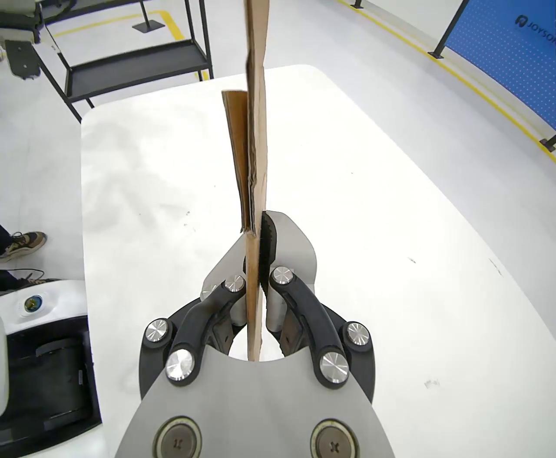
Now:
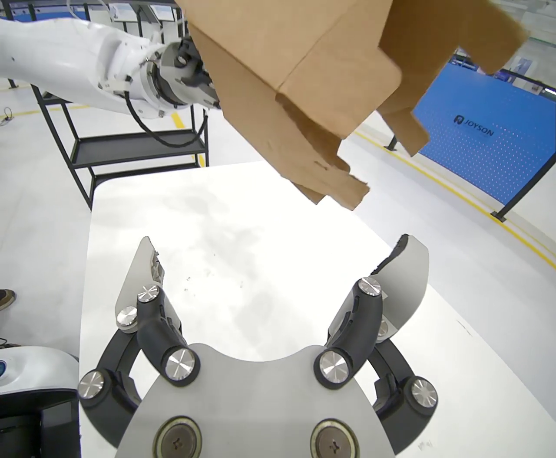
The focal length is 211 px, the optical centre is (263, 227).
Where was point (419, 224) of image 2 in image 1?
[457, 150]
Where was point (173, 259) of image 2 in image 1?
[174, 192]
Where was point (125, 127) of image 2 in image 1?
[118, 47]
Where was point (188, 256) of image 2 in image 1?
[189, 188]
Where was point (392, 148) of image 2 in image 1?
[437, 55]
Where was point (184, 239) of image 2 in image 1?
[183, 169]
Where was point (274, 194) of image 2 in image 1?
[285, 113]
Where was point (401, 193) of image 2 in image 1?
[441, 113]
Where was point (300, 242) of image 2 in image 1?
[315, 170]
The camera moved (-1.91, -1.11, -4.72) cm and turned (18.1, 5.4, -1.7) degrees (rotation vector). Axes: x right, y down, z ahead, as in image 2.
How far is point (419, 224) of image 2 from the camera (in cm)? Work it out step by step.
In image 1: (457, 150)
Lens distortion: too large to triangulate
Depth ≈ 168.5 cm
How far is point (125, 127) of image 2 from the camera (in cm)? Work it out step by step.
In image 1: (118, 47)
Lens distortion: too large to triangulate
Depth ≈ 207.9 cm
